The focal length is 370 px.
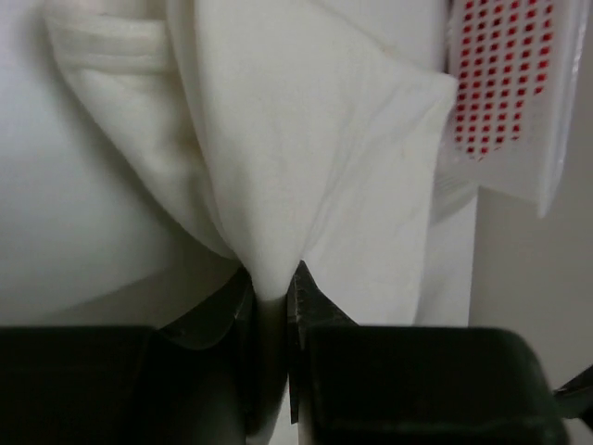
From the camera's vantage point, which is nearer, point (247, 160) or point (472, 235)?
point (247, 160)

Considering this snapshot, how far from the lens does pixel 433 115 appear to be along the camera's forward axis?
0.304 m

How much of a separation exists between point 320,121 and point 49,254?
130 millimetres

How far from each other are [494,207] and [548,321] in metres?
0.213

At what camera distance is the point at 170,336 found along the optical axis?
7.0 cm

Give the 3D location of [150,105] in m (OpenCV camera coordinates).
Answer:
(-0.046, -0.040, 0.121)

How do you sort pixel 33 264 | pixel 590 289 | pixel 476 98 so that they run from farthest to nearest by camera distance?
pixel 590 289 → pixel 476 98 → pixel 33 264

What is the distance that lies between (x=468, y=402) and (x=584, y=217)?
654mm

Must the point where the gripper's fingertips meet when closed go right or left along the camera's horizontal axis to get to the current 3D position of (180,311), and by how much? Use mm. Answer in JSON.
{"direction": "left", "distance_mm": 40}

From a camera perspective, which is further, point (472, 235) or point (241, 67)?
point (472, 235)

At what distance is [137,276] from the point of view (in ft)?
0.437

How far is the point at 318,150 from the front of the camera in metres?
0.183

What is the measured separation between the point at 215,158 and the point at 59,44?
0.053 meters

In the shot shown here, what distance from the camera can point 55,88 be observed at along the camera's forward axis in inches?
4.10

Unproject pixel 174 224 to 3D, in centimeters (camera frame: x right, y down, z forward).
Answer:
(-4.5, 0.0, 14.3)

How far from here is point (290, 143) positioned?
0.528 ft

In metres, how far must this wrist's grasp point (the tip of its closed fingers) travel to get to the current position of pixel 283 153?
0.048

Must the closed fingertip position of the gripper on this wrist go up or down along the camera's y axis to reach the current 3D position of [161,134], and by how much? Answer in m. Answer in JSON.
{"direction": "up", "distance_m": 0.048}

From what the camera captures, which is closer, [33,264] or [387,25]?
[33,264]

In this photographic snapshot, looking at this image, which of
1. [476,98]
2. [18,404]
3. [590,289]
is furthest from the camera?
[590,289]

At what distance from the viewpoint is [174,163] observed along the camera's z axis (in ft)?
0.411

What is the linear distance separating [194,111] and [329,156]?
8.7 cm

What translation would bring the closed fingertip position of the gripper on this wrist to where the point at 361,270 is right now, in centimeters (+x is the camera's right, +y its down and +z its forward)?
(5.7, 1.5, 10.9)

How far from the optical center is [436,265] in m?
0.446

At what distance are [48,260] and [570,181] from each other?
64.7cm

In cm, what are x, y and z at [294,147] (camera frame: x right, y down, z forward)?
(0.2, -3.5, 16.4)

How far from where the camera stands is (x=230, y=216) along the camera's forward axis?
4.92 inches
